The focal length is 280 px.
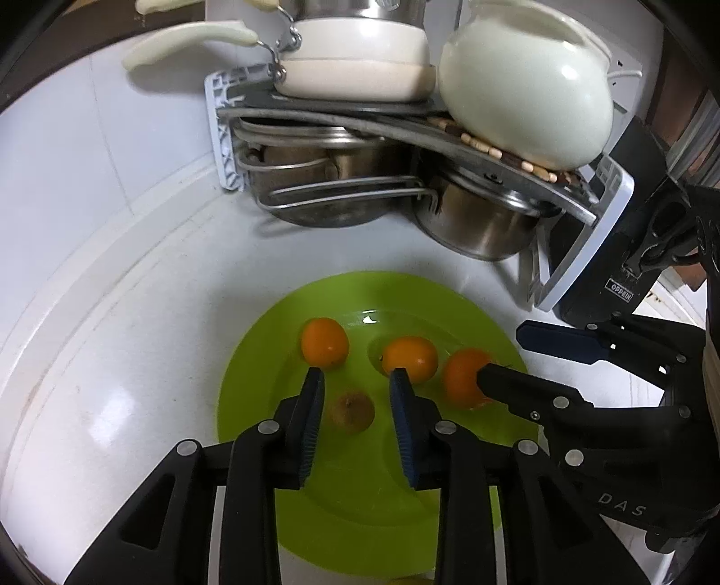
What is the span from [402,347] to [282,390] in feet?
0.278

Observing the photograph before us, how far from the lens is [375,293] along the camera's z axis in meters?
0.224

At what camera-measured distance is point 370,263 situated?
266 mm

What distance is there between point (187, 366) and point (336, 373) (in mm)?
119

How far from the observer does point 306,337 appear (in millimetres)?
179

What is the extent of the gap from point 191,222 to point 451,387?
0.332m

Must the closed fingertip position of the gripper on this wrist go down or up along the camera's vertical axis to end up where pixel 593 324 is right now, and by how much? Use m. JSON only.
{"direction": "up", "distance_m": 0.023}

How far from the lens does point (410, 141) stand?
7.07 inches

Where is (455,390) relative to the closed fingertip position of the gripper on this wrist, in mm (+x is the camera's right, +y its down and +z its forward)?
(61, 18, 27)

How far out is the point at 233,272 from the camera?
0.807ft

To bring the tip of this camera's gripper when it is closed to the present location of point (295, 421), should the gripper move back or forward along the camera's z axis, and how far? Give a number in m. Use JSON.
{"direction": "back", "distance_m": 0.050}

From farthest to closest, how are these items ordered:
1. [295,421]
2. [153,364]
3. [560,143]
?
[153,364] > [560,143] > [295,421]

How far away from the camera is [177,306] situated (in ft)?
0.711

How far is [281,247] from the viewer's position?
271 millimetres

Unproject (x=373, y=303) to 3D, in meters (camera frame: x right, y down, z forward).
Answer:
(0.013, -0.001, 0.222)

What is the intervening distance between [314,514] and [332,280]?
17.0cm

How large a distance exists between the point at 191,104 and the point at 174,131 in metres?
0.039

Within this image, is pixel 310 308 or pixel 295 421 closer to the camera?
pixel 295 421

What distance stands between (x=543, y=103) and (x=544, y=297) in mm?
170

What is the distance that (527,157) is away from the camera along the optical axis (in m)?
0.157

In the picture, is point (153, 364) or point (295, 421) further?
point (153, 364)

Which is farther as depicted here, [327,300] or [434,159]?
[434,159]

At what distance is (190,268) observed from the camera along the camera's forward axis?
0.803ft

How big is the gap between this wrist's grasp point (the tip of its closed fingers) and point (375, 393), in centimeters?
6.1

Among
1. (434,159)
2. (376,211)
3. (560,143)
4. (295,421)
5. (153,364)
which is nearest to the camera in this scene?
(295,421)

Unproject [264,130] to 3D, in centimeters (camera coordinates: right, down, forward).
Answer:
(-8.1, -15.3, 19.8)

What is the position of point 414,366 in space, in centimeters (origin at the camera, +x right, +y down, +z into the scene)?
(3.7, 3.9, 17.1)
